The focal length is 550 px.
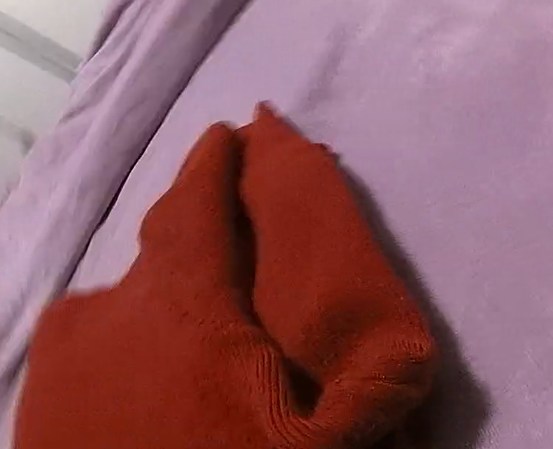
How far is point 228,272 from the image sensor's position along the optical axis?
7.78 inches

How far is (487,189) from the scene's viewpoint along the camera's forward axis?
17.9cm

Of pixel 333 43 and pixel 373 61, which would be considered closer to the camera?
pixel 373 61

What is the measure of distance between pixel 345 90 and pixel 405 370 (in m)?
0.209

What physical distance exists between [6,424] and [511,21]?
84.4cm

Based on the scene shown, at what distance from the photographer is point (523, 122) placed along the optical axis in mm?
179

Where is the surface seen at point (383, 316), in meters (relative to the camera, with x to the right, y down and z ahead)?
(0.028, 0.023, 0.139)

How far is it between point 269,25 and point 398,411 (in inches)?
17.98

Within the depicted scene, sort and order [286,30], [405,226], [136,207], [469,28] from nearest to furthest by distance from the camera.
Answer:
[405,226] < [469,28] < [286,30] < [136,207]

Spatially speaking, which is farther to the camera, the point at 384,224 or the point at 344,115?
the point at 344,115

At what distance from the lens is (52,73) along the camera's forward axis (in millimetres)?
2036

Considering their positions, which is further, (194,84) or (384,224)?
(194,84)

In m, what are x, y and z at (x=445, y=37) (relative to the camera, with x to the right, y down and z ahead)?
(0.078, -0.093, 0.246)

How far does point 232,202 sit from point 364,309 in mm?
101

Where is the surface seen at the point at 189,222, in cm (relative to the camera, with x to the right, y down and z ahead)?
(-3.6, -0.1, 22.4)

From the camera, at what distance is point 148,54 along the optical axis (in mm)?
664

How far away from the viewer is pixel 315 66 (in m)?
0.348

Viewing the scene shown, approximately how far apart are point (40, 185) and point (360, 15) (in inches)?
28.92

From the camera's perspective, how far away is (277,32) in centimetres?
47.7

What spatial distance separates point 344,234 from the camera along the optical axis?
165mm

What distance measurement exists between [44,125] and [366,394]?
2298mm

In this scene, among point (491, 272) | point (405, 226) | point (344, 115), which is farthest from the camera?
point (344, 115)

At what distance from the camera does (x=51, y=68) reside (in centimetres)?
202.5
